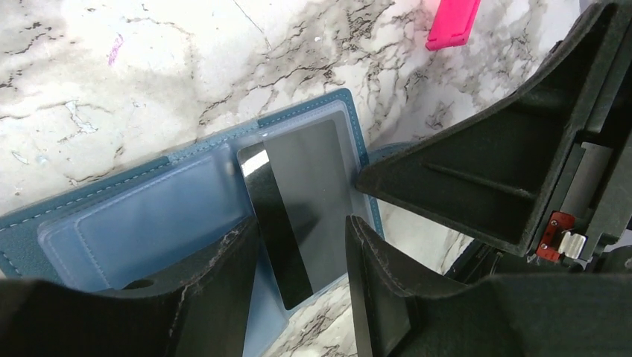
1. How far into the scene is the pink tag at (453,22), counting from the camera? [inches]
It's 7.9 inches away.
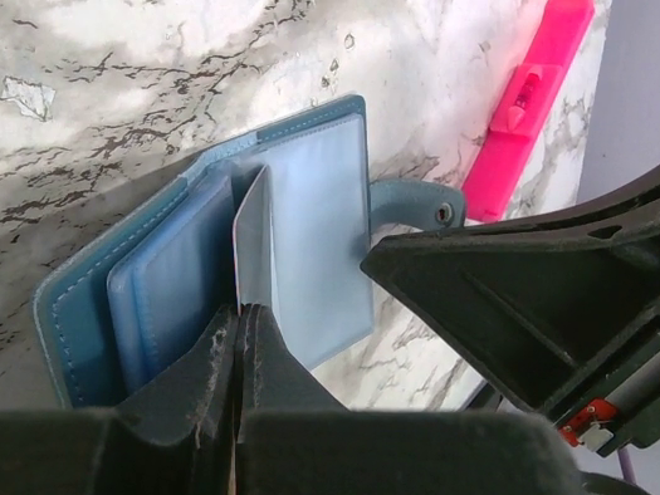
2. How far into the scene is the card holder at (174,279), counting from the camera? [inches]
It's 4.8 inches away.
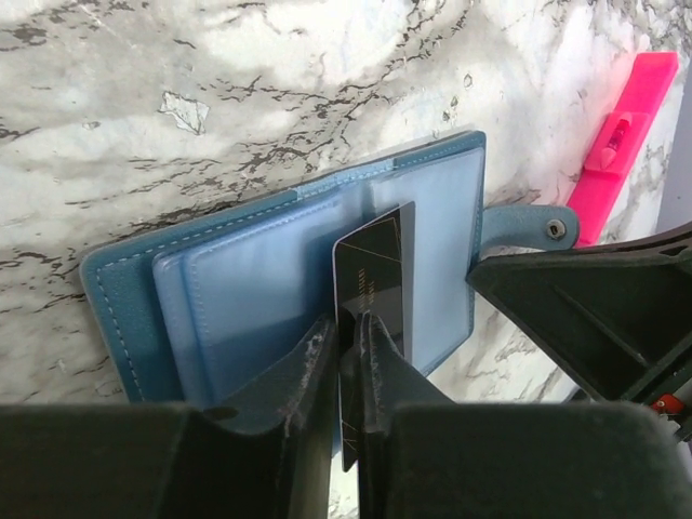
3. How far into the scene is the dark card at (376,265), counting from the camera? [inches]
It's 6.1 inches away.
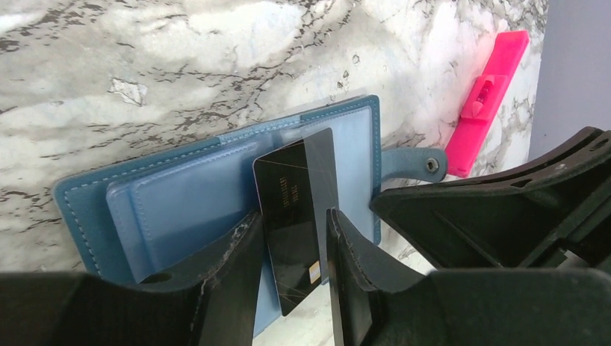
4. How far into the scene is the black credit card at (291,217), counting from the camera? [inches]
It's 6.1 inches away.
